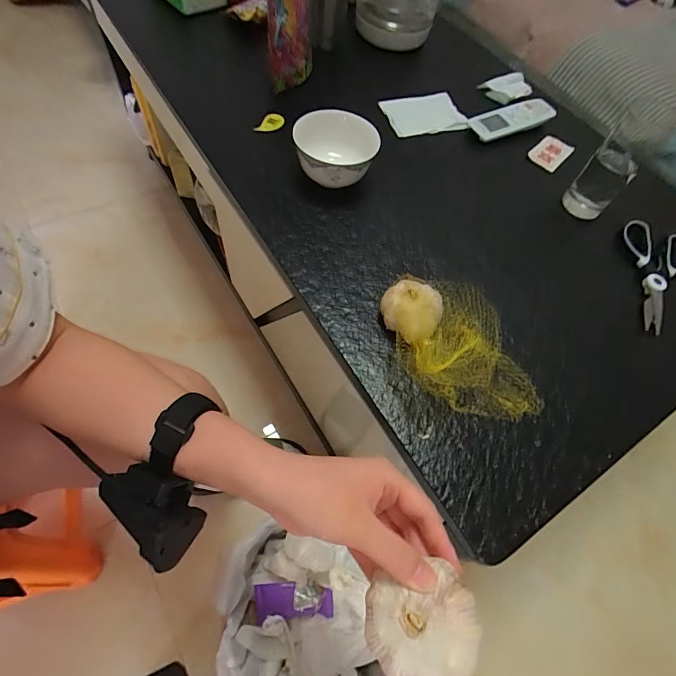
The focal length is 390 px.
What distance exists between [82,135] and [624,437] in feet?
5.154

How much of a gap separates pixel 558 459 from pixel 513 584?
1.492 ft

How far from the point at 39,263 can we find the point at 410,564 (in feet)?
1.092

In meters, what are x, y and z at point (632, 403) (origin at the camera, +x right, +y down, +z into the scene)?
(0.330, 0.073, 0.433)

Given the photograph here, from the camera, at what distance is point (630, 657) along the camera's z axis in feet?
2.170

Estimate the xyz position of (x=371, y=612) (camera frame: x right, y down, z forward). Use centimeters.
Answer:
(2.0, 16.0, 22.5)

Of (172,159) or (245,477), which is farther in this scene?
(172,159)

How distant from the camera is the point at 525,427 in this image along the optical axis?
0.392 metres

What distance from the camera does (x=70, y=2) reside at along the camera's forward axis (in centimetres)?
133.8

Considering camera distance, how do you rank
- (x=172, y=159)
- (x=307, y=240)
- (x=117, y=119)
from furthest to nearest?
(x=117, y=119)
(x=172, y=159)
(x=307, y=240)

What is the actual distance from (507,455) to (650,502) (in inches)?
24.90

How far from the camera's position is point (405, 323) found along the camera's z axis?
0.405 metres

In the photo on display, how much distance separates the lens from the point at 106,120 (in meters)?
1.254

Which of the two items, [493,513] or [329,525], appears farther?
[493,513]

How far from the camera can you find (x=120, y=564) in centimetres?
68.3

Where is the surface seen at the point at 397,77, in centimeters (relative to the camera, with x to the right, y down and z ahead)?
(12.6, -55.2, 82.1)

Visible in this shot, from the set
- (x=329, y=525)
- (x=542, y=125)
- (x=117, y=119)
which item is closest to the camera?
(x=329, y=525)

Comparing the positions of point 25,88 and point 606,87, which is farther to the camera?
point 25,88

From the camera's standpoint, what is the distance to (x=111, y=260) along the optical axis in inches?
40.96

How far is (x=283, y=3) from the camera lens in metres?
0.528

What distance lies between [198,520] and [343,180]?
1.398ft

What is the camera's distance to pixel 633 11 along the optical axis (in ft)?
3.993

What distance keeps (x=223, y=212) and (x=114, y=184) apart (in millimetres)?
759
